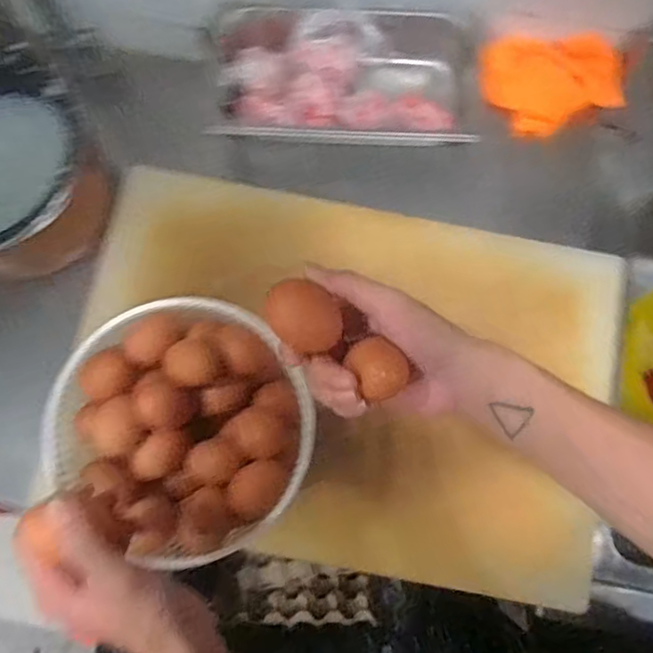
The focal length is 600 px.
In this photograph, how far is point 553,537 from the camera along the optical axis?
0.603 m

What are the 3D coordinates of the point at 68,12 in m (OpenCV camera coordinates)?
(-0.284, -0.349, 0.700)

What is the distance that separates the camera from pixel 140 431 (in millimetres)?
536

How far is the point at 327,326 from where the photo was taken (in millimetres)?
402

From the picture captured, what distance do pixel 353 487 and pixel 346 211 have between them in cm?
32.5

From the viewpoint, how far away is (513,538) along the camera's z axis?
610mm

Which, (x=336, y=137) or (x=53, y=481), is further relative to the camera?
(x=336, y=137)

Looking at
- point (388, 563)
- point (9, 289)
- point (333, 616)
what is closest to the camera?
point (388, 563)

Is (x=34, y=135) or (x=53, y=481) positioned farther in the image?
(x=34, y=135)

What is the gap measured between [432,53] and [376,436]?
48.4 centimetres

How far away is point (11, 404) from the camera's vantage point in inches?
32.23

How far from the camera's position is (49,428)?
1.812 ft

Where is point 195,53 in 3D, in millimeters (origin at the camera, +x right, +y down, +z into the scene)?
(-154, -326, 741)

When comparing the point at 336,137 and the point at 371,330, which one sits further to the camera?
the point at 336,137

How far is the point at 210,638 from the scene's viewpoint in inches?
16.65

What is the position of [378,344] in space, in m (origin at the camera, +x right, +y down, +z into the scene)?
(0.036, 0.012, 0.397)

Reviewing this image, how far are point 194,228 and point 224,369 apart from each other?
24.3cm

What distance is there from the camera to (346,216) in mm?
735

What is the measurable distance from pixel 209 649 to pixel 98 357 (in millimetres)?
273

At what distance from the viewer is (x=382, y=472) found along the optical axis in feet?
2.075

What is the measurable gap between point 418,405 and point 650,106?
0.584 m

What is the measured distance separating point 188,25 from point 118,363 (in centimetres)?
41.0

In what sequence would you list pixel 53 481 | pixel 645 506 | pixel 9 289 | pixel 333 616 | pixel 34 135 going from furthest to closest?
pixel 333 616 → pixel 9 289 → pixel 34 135 → pixel 53 481 → pixel 645 506
